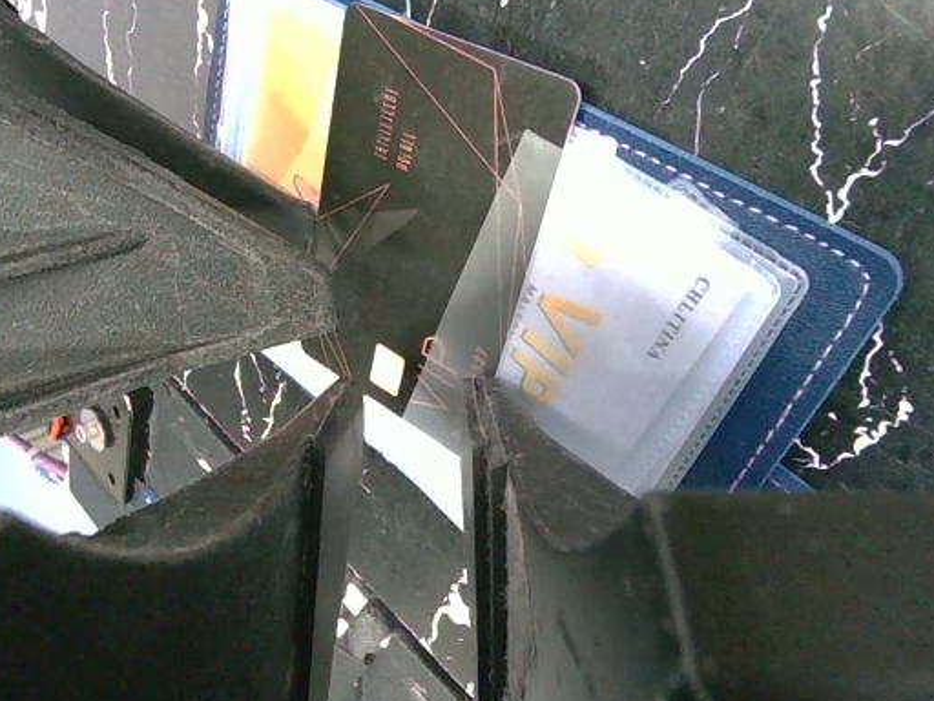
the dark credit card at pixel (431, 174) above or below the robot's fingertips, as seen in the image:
Above.
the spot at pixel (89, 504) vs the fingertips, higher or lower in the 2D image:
Lower.
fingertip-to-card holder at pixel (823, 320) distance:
7.8cm.
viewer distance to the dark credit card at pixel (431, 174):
14.4cm.
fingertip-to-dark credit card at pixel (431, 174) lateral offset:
Right by 0.5cm.
